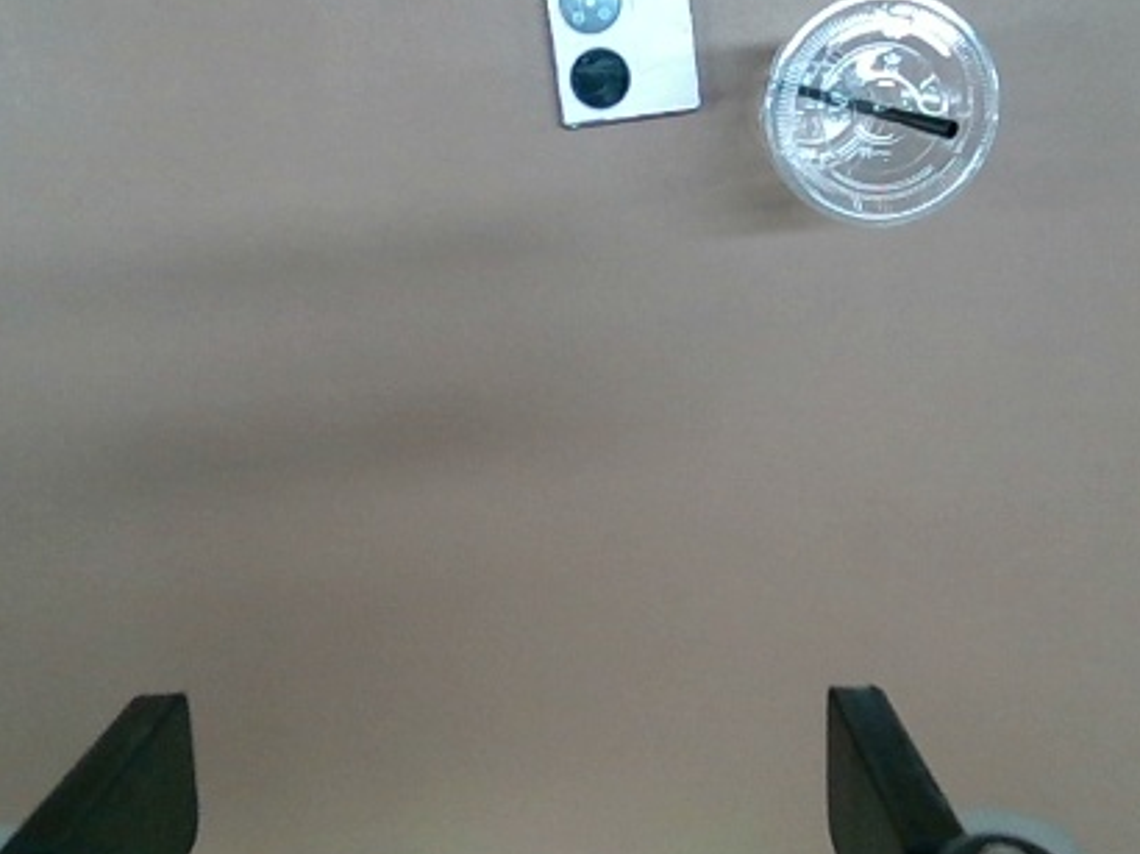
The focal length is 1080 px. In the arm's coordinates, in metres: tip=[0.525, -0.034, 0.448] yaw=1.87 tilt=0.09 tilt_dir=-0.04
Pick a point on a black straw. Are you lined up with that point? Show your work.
Black straw: at (891, 115)
Spot straight below the gripper: (579, 260)
Gap right in the picture ≈ 0.133 m
Gap up in the picture ≈ 0.082 m
Picture right, in the arm's axes = (cos(yaw), sin(yaw)) = (cos(1.87), sin(1.87)) = (-0.295, 0.956)
Picture up, in the arm's axes = (-sin(yaw), cos(yaw)) = (-0.956, -0.295)
Move = gap right × picture right + gap up × picture up = 0.133 × (-0.295, 0.956) + 0.082 × (-0.956, -0.295) = (-0.118, 0.103) m
Goal = tip + move = (0.525, -0.034) + (-0.118, 0.103) = (0.407, 0.069) m
Length of the move = √((-0.118)² + 0.103²) = 0.157 m
Lined up (within 0.02 m)? 0.157 ≥ 0.02, so no
